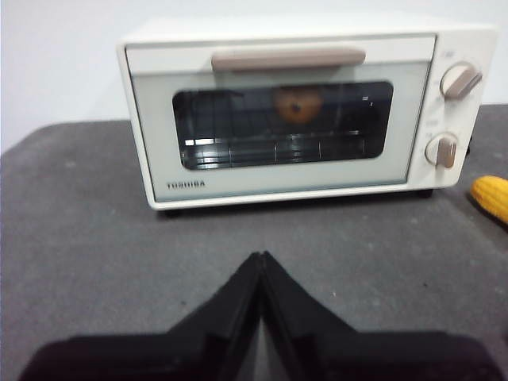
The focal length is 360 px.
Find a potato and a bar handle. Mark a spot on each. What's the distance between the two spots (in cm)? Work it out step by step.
Potato: pixel (298, 104), depth ≈ 36.2 cm
Bar handle: pixel (287, 58), depth ≈ 31.3 cm
Gap in the image plane ≈ 3.1 cm
Depth gap = 36.2 - 31.3 = 4.9 cm
Distance = √(gap in the image plane² + depth gap²) = √(3.1² + 4.9²) = 5.8 cm
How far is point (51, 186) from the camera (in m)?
0.509
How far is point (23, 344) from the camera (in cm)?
28.3
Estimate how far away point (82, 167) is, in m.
0.560
